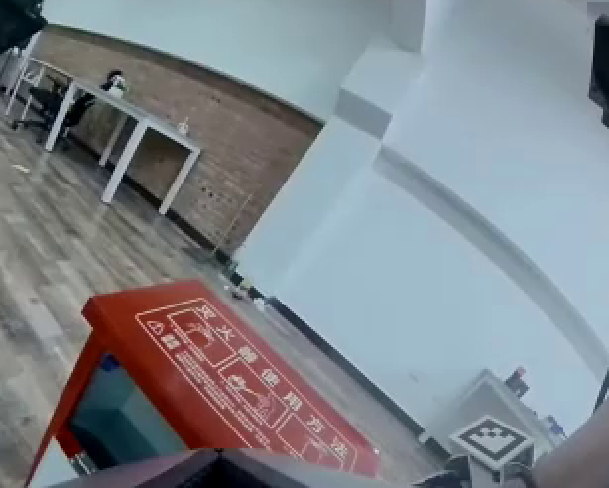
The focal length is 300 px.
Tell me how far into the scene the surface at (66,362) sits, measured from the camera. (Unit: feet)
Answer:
2.1
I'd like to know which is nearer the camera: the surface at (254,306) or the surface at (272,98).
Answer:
surface at (254,306)
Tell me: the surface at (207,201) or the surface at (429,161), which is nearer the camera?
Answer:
surface at (429,161)
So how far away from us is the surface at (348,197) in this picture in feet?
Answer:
7.5
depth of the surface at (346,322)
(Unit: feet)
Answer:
7.6
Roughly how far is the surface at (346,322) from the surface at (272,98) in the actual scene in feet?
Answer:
6.2
